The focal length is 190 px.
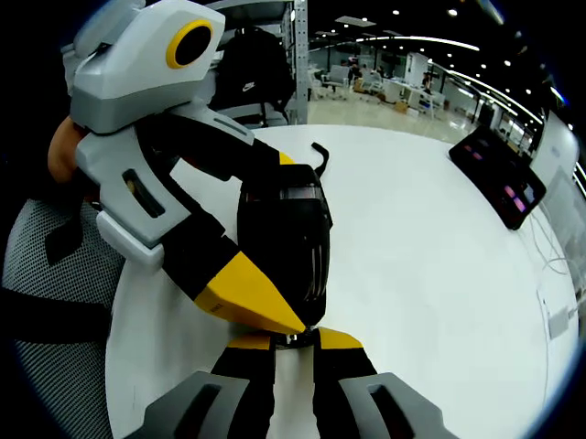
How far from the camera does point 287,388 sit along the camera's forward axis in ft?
0.341

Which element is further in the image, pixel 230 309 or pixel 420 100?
pixel 420 100

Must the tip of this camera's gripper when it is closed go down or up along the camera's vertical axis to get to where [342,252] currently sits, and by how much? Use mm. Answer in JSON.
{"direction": "up", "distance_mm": 44}

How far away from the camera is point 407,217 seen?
19.9cm

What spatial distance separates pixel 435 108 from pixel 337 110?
9.010ft

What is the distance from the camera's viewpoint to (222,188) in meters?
0.244

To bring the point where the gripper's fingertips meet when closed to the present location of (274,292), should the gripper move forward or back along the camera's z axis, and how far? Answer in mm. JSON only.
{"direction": "back", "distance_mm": 45}

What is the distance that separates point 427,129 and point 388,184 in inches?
137.70

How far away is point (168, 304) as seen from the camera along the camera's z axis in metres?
0.144

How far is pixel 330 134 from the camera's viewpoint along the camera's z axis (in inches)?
13.47

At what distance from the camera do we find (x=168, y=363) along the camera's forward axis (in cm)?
10.9

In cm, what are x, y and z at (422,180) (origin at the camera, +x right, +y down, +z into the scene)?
(19.9, -8.3, 24.6)

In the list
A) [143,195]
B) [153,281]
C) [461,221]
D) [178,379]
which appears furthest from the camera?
[461,221]

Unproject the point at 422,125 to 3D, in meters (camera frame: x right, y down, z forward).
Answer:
(2.263, -1.920, 2.488)

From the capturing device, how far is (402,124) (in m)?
2.374

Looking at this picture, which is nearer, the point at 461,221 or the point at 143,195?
the point at 143,195

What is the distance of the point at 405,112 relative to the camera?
2.827m

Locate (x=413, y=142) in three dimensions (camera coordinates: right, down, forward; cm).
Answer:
(26.6, -20.6, 34.1)

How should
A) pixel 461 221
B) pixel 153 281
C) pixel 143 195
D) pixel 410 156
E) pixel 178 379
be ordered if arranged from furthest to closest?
pixel 410 156, pixel 461 221, pixel 153 281, pixel 178 379, pixel 143 195

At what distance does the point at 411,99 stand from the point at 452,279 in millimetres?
4548

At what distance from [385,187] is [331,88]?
439.8 centimetres

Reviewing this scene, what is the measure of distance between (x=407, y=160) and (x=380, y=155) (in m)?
0.054

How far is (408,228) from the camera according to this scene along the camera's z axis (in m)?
0.189

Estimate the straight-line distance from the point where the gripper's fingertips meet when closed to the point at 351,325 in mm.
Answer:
41

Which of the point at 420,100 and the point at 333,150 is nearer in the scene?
the point at 333,150

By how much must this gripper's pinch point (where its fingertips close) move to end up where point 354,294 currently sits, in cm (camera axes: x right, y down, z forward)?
(4.5, -1.2, 2.3)

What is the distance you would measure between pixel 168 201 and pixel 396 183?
266 millimetres
